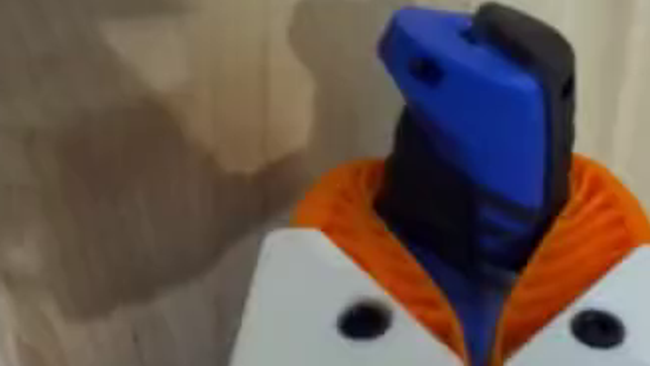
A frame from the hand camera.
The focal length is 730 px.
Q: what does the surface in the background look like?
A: it looks like a pale wood-like surface with some darker brown patches.
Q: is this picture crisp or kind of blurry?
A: it's kind of blurry, with soft edges and not much fine detail.
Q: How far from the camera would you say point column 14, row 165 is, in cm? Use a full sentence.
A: The camera is separated from point column 14, row 165 by 16.8 centimeters.
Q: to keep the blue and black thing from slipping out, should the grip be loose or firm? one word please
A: firm
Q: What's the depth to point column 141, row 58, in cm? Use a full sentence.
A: From the look of it, point column 141, row 58 is 17.2 centimeters from the camera.
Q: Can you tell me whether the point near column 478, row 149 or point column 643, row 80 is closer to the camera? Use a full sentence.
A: Out of the point near column 478, row 149 and point column 643, row 80, closest to the camera is the point near column 478, row 149.
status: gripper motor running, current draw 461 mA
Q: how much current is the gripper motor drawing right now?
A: the gripper motor is drawing 461 mA.
